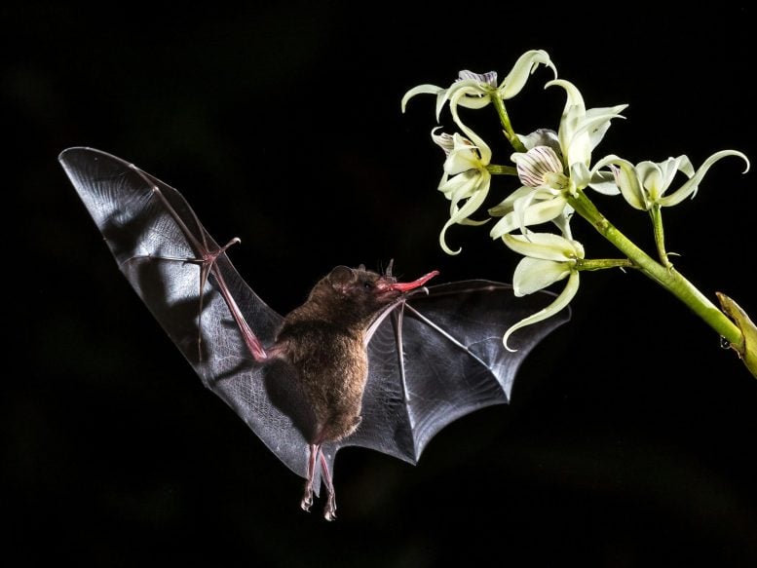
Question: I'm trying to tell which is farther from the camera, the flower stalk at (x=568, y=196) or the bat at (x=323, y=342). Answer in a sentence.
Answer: Out of the flower stalk at (x=568, y=196) and the bat at (x=323, y=342), the one further from the camera is the bat.

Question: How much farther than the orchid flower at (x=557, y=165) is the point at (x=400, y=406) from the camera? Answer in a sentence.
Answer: Behind the orchid flower at (x=557, y=165), at a greater camera distance, sits the point at (x=400, y=406), by 11.9 centimeters.

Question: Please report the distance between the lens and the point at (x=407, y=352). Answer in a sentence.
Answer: The camera's distance to the point at (x=407, y=352) comes out to 51.2 centimeters.

